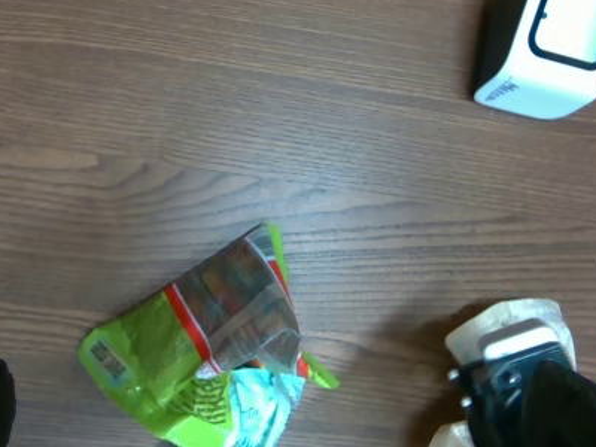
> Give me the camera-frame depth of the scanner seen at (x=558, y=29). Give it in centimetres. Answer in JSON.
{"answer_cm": 38.5}
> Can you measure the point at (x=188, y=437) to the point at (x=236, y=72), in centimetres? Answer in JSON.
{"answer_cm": 28.3}
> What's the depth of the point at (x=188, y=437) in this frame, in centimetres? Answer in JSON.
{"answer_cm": 32.3}
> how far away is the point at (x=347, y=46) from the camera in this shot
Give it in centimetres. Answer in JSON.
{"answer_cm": 42.4}
